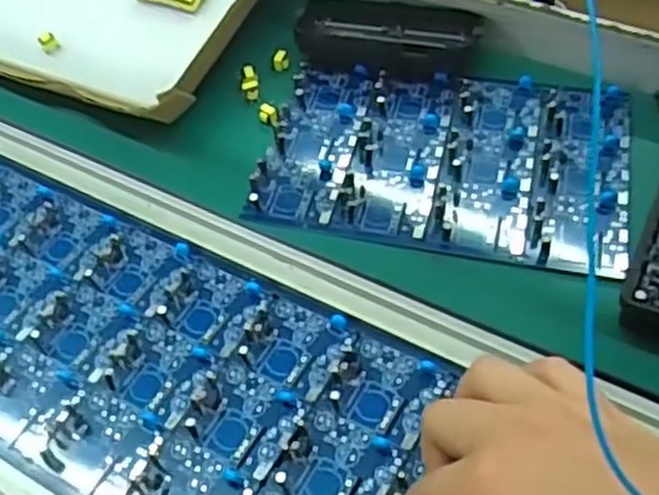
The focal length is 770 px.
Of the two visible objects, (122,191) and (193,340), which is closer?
(193,340)

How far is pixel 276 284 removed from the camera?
0.397 m

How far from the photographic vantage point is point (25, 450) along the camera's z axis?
1.148ft

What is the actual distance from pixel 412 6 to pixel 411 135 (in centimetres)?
10.0

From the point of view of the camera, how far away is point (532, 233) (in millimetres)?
387

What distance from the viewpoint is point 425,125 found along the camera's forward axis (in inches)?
17.31

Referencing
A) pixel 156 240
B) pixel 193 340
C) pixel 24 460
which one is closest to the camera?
pixel 24 460

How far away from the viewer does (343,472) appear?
0.332 meters

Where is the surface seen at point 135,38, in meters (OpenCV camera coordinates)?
(-0.119, -0.129, 0.474)

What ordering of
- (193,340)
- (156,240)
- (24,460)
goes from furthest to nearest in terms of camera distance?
(156,240), (193,340), (24,460)

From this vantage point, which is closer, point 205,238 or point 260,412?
point 260,412

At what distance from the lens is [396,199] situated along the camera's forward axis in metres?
0.407

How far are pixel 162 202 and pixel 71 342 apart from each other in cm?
9.1

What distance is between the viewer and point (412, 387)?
0.354m

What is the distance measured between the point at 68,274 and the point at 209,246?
0.249ft

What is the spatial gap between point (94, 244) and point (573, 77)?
293 mm

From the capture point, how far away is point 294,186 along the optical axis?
417 mm

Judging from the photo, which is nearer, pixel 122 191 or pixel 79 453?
pixel 79 453

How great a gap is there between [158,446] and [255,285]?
9.4 centimetres

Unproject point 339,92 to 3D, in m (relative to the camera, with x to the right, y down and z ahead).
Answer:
(0.006, -0.093, 0.462)

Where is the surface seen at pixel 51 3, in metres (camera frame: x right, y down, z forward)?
(-0.180, -0.158, 0.500)

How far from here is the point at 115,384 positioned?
0.368 meters

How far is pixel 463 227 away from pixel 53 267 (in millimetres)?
219
